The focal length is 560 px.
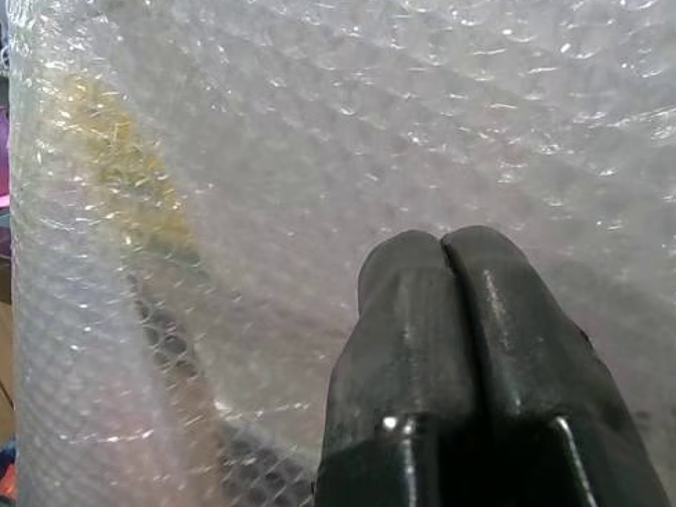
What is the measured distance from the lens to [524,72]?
0.334 ft

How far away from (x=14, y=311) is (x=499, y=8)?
0.21 m

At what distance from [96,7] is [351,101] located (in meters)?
0.10

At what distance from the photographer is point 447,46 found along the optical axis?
0.11 metres

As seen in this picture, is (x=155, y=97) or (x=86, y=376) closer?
(x=155, y=97)

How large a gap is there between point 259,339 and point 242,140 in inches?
2.66

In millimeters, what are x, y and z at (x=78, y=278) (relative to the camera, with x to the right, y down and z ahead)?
(-93, 9, 203)

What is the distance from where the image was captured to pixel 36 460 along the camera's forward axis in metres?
0.24

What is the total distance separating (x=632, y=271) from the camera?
99 mm

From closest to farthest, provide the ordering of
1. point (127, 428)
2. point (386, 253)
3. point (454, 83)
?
point (386, 253)
point (454, 83)
point (127, 428)

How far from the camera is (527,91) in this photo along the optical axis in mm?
102

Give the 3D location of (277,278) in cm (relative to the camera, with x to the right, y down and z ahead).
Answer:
(-1.8, 0.8, 17.1)

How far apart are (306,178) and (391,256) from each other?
0.07 metres

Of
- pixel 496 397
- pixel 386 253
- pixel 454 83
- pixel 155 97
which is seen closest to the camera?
pixel 496 397

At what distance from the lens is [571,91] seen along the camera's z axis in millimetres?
97

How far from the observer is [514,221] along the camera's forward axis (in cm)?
11.1

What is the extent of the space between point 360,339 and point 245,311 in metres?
0.12

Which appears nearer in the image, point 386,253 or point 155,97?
point 386,253

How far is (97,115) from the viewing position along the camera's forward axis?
18.2 cm

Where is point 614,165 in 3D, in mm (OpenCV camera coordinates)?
(48, -15, 95)

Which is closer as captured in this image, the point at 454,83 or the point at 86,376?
the point at 454,83

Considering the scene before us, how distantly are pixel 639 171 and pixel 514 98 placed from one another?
0.03 metres

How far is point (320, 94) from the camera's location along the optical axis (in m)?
0.14
